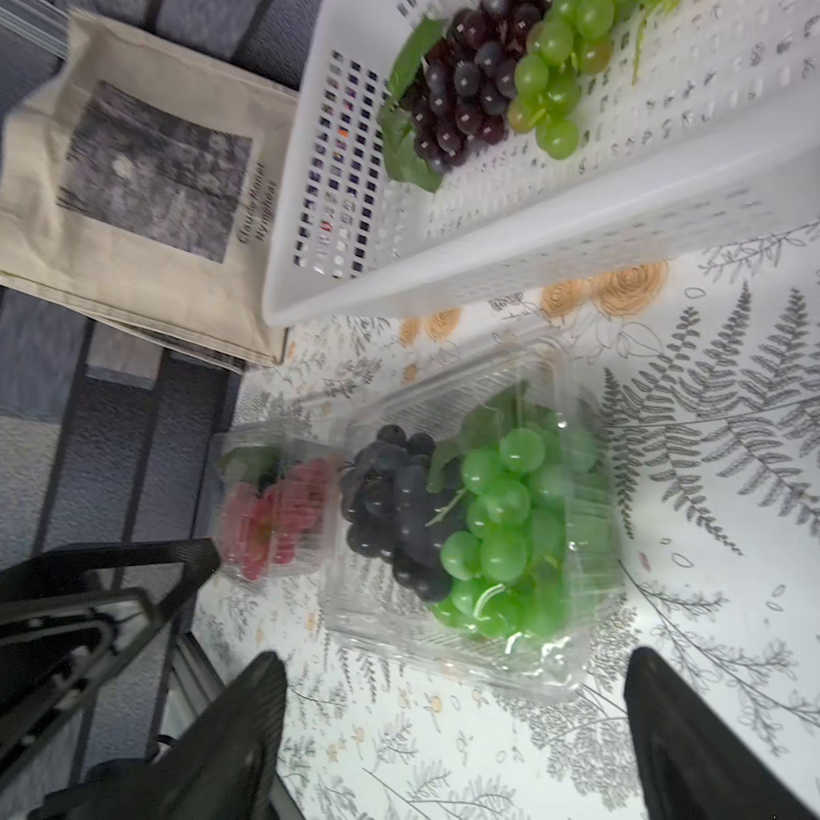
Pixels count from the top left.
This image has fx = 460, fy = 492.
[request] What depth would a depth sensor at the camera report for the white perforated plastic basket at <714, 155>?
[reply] 11.5 centimeters
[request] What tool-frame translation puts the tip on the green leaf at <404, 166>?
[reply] Left by 3.8 centimeters, up by 8.9 centimeters, forward by 33.9 centimeters
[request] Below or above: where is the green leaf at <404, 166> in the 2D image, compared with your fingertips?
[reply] Above
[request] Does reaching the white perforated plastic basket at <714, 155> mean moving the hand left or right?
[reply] Right
